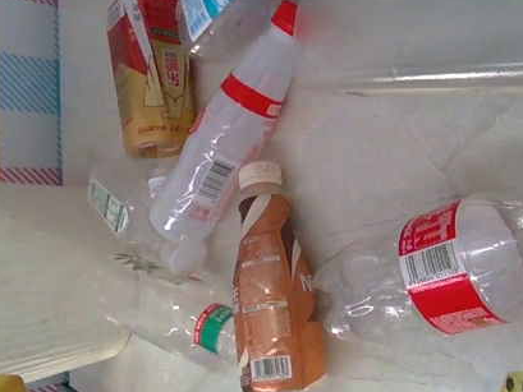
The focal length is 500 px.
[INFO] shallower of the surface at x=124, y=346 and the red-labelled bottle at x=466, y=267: the red-labelled bottle at x=466, y=267
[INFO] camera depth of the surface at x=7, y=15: 30.1 inches
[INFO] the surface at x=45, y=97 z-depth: 31.4 inches
